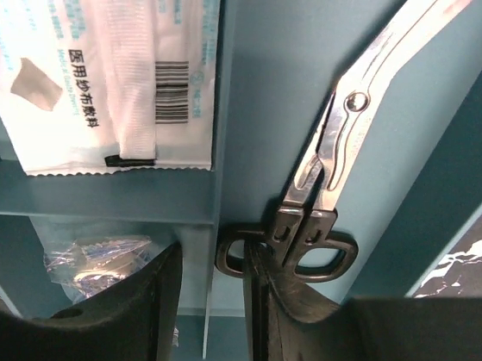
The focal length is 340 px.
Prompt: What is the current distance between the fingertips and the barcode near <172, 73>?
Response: 3 in

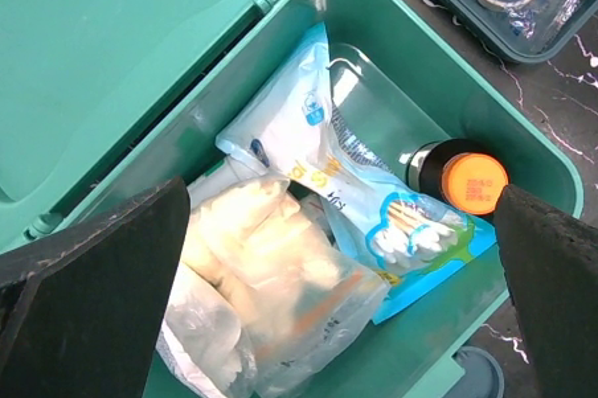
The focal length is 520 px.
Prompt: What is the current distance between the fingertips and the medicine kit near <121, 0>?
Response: 7 in

